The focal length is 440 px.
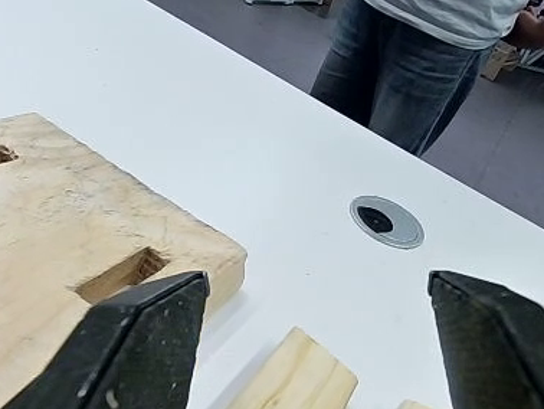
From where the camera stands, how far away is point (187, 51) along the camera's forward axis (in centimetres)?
45.4

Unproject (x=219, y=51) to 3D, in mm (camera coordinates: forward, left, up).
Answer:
(481, 51, 154)

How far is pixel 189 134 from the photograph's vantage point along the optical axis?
0.329 m

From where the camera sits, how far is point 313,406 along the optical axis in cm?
15.2

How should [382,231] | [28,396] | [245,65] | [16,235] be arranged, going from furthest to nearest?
1. [245,65]
2. [382,231]
3. [16,235]
4. [28,396]

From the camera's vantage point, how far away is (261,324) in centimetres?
20.5

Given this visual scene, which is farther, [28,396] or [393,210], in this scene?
[393,210]

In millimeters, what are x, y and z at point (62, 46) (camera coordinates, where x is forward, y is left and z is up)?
(381, 160, 120)

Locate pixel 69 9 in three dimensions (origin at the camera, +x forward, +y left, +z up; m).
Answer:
(0.448, 0.181, 0.174)

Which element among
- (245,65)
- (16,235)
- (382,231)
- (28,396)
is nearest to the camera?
(28,396)

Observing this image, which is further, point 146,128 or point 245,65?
point 245,65

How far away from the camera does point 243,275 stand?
21.3 cm

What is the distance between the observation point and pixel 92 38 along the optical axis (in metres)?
0.410

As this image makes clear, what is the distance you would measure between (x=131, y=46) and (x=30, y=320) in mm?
324

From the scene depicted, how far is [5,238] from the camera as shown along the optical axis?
174mm

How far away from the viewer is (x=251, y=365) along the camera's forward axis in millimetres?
186

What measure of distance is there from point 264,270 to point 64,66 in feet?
0.758

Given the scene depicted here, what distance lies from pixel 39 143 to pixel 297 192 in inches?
5.99

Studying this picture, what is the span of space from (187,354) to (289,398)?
0.074 m

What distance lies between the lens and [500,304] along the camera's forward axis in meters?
0.068

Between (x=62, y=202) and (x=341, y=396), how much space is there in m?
0.142

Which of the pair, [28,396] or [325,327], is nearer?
[28,396]
